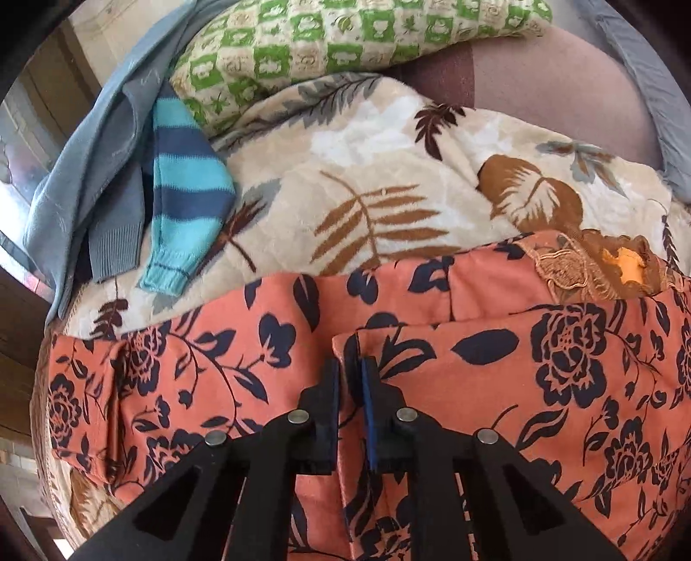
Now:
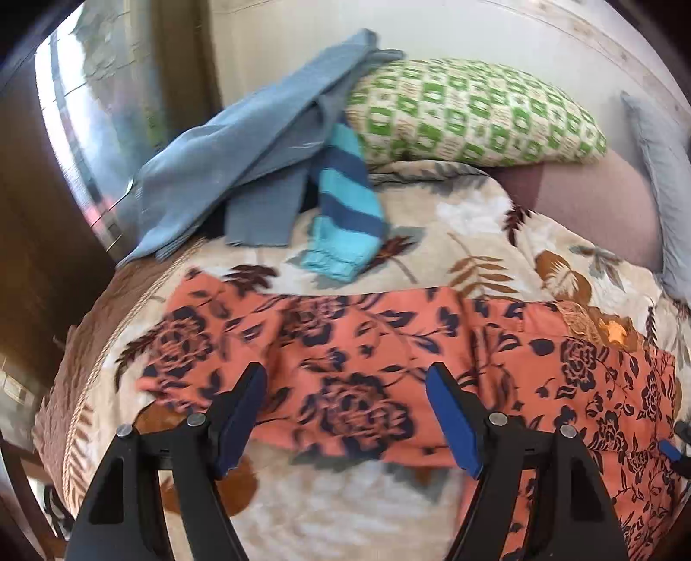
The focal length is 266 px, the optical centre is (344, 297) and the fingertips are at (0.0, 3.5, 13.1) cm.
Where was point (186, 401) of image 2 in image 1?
[76, 467]
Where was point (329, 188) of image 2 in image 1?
[161, 180]
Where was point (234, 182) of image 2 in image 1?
[75, 222]
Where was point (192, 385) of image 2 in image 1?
[73, 453]
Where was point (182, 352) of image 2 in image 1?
[63, 422]
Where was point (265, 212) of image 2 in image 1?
[114, 236]
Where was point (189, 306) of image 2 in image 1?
[60, 373]
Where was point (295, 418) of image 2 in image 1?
[142, 481]
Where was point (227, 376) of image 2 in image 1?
[90, 440]
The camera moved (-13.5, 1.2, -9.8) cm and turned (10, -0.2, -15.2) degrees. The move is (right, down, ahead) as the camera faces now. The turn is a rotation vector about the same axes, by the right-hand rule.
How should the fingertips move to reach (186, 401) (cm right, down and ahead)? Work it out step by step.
In image 1: (76, 467)
Lens distortion: too large to triangulate
Depth by eye ~ 17.1 cm
Right of the camera ~ -12.5 cm
Down from the camera ~ 8.2 cm
Offset = (right, down, depth) - fingertips = (-12.5, 8.2, 17.1) - (0.0, 3.5, 13.1) = (-12.5, 4.7, 4.0) cm
Between the fingers? no
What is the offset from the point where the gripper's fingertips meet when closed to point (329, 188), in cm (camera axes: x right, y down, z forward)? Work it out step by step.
In image 1: (161, 180)
Lens distortion: too large to triangulate
Depth by eye ~ 32.5 cm
Right of the camera ~ -2.0 cm
Down from the camera ~ -14.1 cm
Offset = (right, down, depth) - fingertips = (-2.0, -14.1, 32.5) - (0.0, 3.5, 13.1) = (-2.0, -17.6, 19.4) cm
Between the fingers? no
